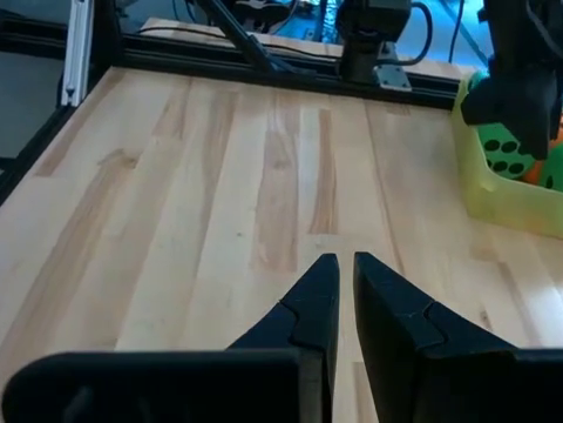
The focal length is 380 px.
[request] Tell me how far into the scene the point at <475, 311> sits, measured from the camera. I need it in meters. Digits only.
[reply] 0.334
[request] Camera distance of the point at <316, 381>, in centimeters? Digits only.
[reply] 3.4
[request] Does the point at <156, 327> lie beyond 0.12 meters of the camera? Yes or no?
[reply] yes
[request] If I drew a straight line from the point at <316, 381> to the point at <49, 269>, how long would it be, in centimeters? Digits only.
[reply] 35.4
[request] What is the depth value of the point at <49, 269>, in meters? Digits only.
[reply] 0.330
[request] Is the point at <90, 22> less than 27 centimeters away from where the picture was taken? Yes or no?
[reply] no
